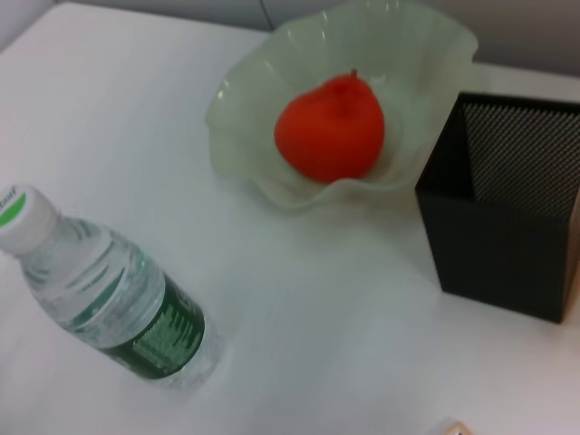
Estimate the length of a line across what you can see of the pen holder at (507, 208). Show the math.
Physical span ≈ 12.1 cm
Opposite edges: (491, 304), (508, 96)
Apparent span = √((508 - 491)² + (304 - 96)²) = 209 px
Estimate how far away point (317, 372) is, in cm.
34.6
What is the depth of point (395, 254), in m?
0.38
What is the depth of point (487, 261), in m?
0.29
